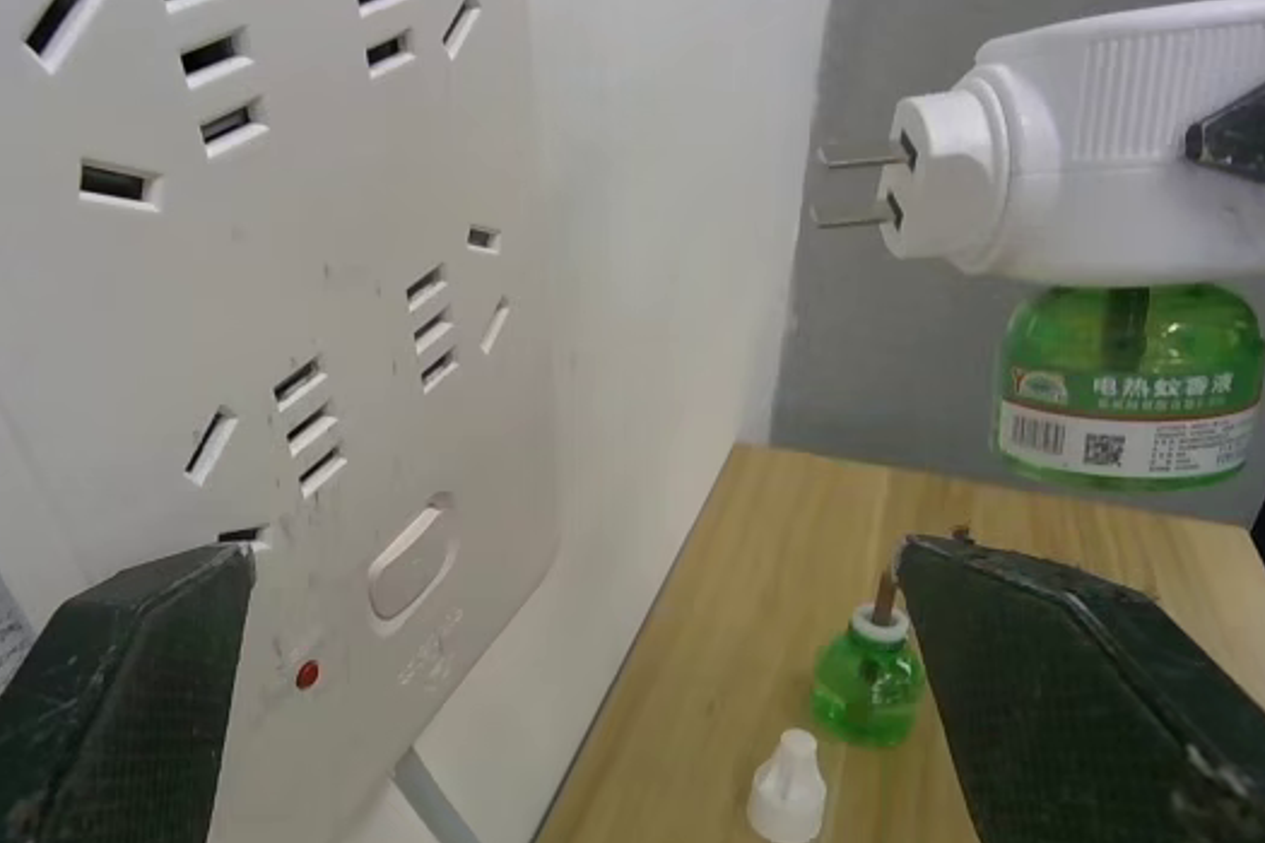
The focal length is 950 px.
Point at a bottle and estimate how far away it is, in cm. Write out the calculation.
Location: (1131, 384)
Edges: (1130, 290), (1130, 490)
Apparent size = 490 - 290 = 200 px
Physical size: about 3.9 cm
Distance = focal length * physical size / apparent size = 950 * 3.9 / 200 = 18.5 cm
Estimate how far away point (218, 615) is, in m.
0.09
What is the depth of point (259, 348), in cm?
10.7
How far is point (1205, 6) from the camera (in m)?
0.14
